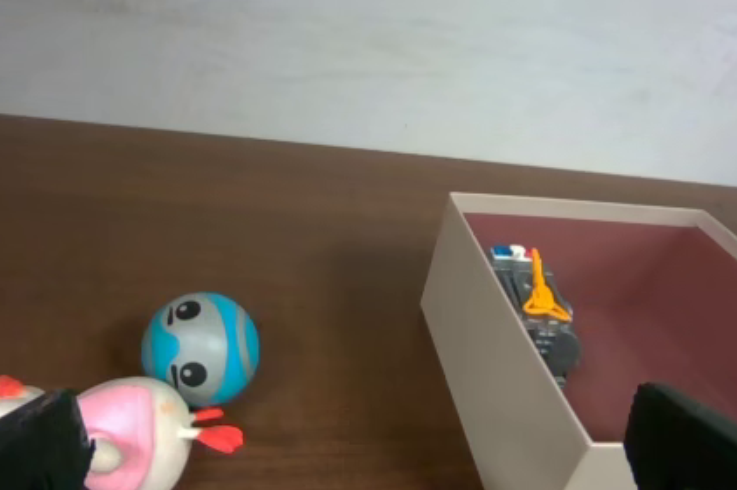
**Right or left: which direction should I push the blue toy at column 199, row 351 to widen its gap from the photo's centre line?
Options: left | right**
left

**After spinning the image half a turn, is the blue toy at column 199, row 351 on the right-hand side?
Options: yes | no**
yes

